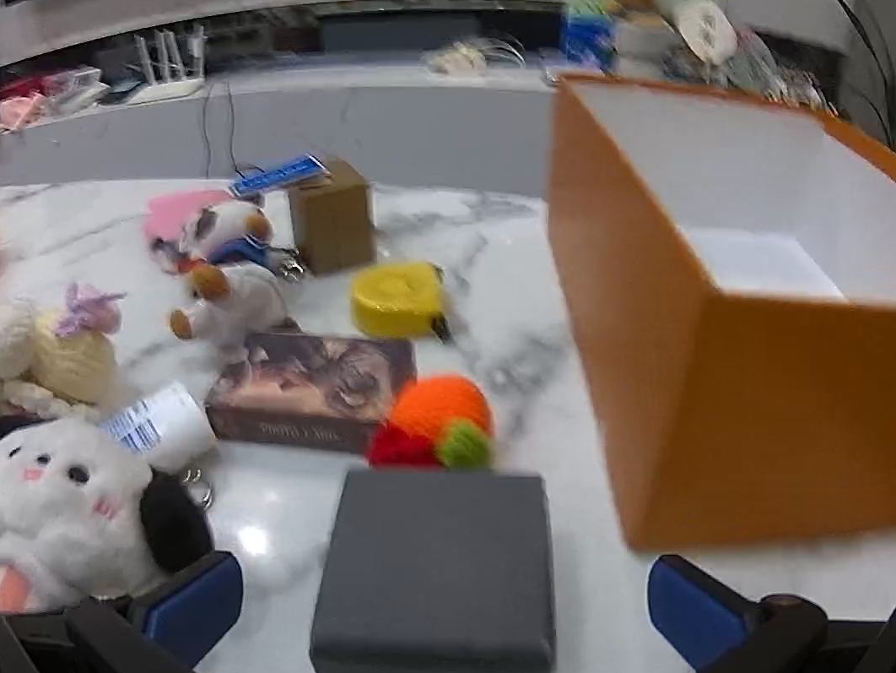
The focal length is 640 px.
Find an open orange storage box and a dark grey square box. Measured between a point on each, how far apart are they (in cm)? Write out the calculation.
Open orange storage box: at (796, 346), depth ≈ 16.0 cm
Dark grey square box: at (438, 578), depth ≈ 17.7 cm
Gap in the image plane ≈ 12.1 cm
Depth gap = 17.7 - 16.0 = 1.7 cm
Straight-line distance = √(gap in the image plane² + depth gap²) = √(12.1² + 1.7²) = 12.2 cm
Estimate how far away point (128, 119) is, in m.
1.342
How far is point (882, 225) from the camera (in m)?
0.345
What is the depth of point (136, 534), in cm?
17.2
